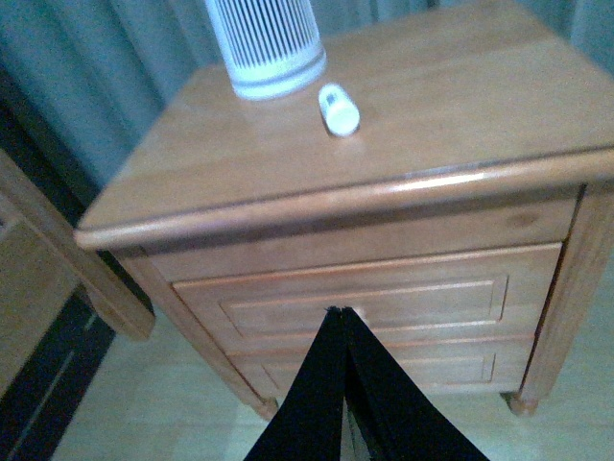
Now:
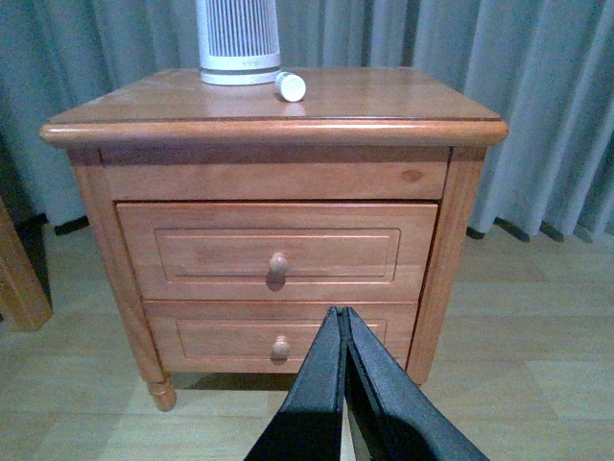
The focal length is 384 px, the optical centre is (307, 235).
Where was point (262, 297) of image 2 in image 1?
hidden
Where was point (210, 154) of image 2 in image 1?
[257, 233]
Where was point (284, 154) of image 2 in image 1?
[345, 222]
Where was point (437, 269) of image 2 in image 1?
[561, 306]
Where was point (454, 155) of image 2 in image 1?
[588, 191]
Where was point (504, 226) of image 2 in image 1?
out of view
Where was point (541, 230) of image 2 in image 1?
out of view
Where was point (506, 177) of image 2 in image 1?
out of view
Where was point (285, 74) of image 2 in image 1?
[329, 97]
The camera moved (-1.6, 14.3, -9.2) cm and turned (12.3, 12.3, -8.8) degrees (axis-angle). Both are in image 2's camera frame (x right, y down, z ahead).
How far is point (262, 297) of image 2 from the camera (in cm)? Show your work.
Same point in image 1: hidden, so can't triangulate
Estimated depth ≈ 51.1 cm
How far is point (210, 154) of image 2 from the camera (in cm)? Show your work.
Same point in image 1: (257, 233)
Lens distortion: small
With the camera's turn undone = (257, 233) rotated by (-12.3, -12.3, 8.8) degrees = (162, 304)
Shift in y = 304 - 154 = 150 px
Pixels from centre = 304 - 235 = 69 px
Depth = (focal length × move down - pixels from centre × move ahead) / shift = (384 × 14.3 - 69 × (-9.2)) / 150 = (5491.2 - (-634.8)) / 150 = 6126 / 150 = 40.8 cm
